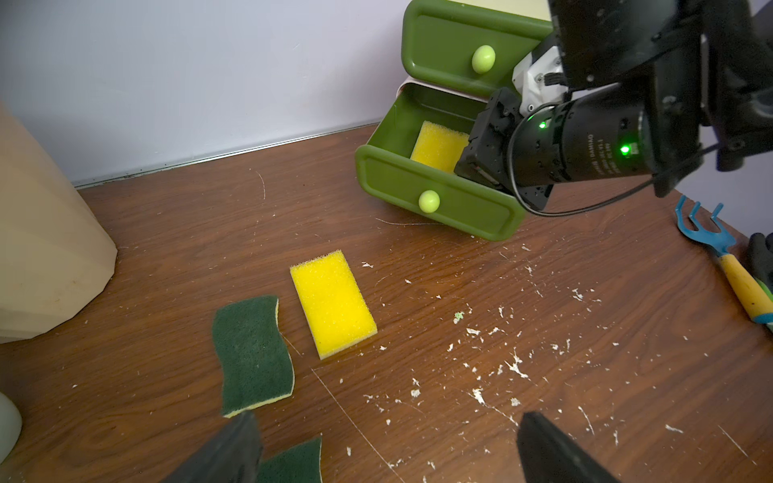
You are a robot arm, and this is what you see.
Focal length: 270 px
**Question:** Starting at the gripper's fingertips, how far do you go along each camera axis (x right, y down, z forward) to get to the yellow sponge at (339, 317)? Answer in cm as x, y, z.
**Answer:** (-5.4, 1.1, 21.8)

